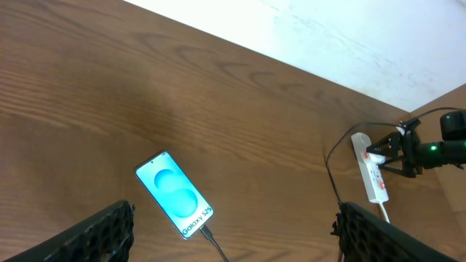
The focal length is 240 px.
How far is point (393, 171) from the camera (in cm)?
64.3
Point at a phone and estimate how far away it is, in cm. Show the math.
Position in the image: (173, 192)
Edge pixels: (149, 160), (200, 226)
Apparent size = √((200 − 149)² + (226 − 160)²) = 83 px
Physical size ≈ 14.5 cm
Depth = focal length × physical size ÷ apparent size = 240 × 14.5 ÷ 83 = 41.9 cm
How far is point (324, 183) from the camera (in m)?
0.593
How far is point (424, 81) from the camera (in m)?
0.835
